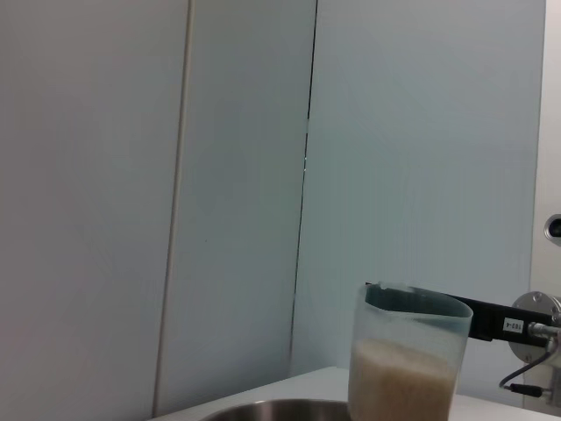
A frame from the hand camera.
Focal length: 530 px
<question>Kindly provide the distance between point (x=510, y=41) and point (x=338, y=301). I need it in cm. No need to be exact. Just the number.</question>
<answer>50</answer>
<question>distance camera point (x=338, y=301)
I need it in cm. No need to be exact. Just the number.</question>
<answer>95</answer>
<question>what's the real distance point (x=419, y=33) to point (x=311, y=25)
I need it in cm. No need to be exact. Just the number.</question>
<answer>20</answer>
